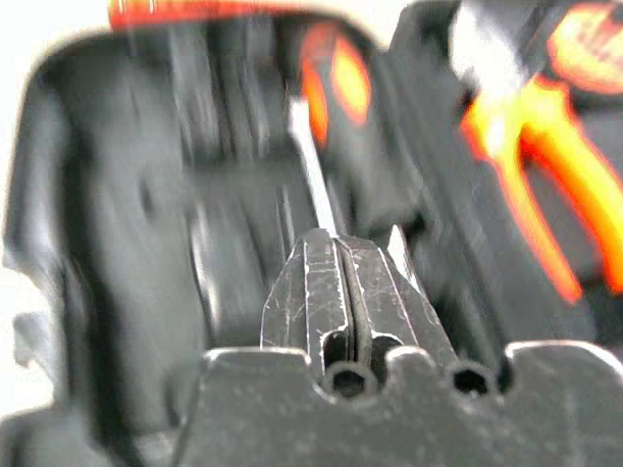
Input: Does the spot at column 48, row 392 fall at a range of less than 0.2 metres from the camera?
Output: yes
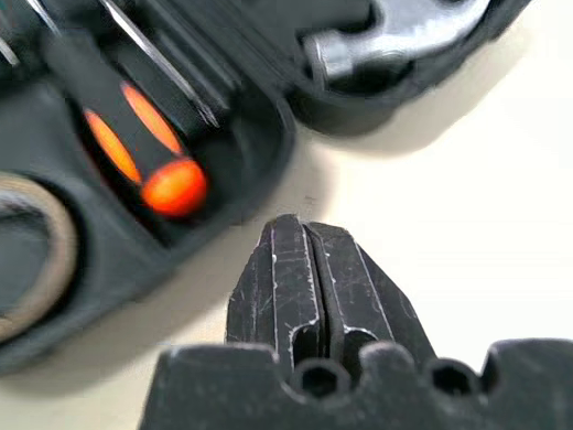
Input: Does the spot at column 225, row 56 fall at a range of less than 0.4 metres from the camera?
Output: yes
